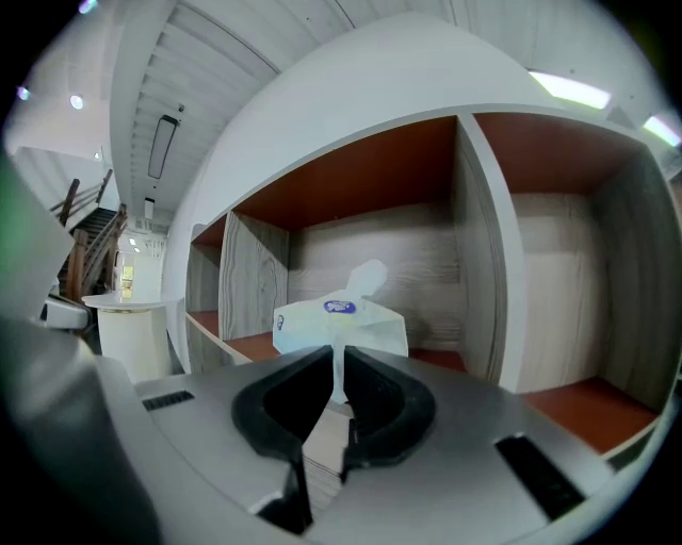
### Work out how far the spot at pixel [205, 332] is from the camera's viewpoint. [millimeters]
237

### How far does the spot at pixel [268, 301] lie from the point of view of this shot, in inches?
10.8

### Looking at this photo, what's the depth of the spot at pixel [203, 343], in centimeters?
37.3

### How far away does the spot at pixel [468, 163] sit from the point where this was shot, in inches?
3.4

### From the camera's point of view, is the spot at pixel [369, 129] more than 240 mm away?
Nope.

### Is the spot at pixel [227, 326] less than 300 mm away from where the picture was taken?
Yep.

